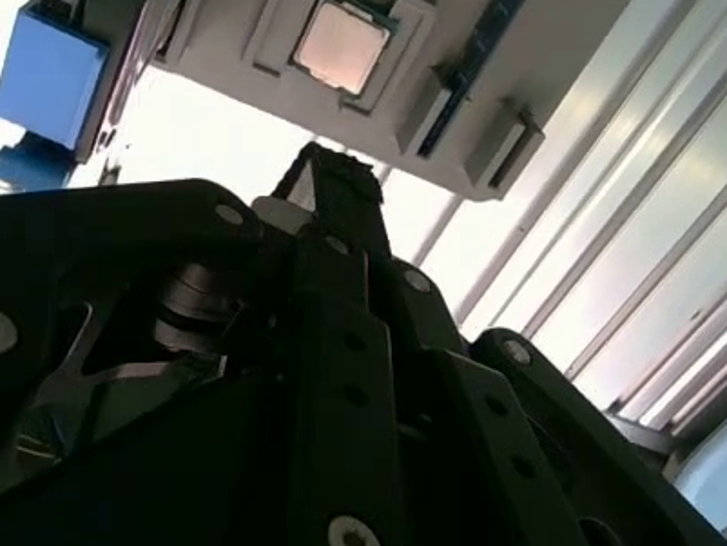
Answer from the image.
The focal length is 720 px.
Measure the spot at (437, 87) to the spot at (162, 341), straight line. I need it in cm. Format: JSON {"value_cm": 22.1}
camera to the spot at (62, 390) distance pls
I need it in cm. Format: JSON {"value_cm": 9.3}
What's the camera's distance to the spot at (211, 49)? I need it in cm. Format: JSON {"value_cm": 29.9}
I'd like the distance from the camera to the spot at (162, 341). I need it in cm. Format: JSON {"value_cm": 10.7}
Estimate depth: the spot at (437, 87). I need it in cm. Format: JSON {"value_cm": 30.1}
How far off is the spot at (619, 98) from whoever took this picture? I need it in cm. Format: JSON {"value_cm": 33.8}
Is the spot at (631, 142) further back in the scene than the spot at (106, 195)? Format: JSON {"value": true}
